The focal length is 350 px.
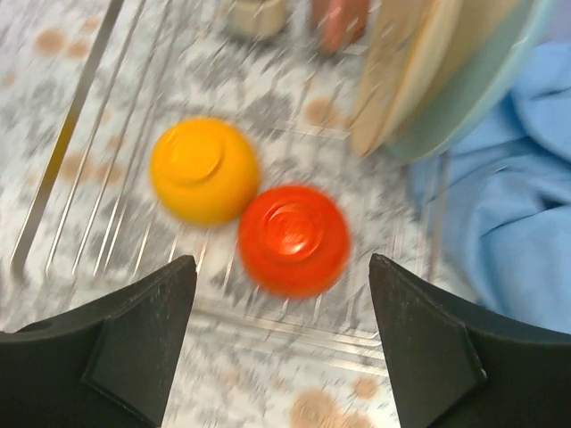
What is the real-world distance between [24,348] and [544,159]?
0.417 metres

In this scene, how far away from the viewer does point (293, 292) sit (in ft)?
0.983

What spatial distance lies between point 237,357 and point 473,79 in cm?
30.6

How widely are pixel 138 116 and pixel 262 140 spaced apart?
151 millimetres

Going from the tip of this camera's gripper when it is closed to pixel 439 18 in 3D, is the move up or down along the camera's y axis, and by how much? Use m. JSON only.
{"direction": "up", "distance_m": 0.143}

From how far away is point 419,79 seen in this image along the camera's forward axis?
23.9 cm

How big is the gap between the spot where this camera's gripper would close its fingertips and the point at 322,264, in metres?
0.144

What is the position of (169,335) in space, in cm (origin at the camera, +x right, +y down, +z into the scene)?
(-3.9, 3.9, 11.5)

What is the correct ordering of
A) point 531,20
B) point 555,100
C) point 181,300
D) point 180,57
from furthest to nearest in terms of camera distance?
point 180,57, point 555,100, point 531,20, point 181,300

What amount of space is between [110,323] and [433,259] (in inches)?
13.31

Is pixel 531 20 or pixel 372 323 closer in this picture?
pixel 531 20

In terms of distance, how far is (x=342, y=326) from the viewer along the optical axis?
1.133 ft

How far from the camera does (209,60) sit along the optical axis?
425 mm

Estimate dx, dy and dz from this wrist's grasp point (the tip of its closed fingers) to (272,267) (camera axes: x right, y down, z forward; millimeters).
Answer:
(-9, 22, 139)

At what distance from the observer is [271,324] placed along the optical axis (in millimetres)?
348

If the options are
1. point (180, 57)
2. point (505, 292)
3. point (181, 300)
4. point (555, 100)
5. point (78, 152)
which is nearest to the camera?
point (181, 300)

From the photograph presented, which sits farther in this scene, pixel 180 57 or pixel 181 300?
pixel 180 57

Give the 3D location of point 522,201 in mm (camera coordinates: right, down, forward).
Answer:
(204, -14, 300)

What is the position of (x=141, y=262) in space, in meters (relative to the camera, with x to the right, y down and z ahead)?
(-0.152, 0.047, 0.368)

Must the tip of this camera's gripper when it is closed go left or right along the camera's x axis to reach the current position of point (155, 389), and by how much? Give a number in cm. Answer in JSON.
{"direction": "left", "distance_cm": 3.7}

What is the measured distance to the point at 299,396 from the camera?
331mm

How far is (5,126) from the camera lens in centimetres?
41.4

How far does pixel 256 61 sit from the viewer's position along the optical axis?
0.422m

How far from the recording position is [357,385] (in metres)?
0.332

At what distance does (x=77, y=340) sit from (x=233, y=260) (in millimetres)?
301

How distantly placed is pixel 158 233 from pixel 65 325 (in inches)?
12.35

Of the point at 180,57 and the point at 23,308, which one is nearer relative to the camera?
the point at 23,308
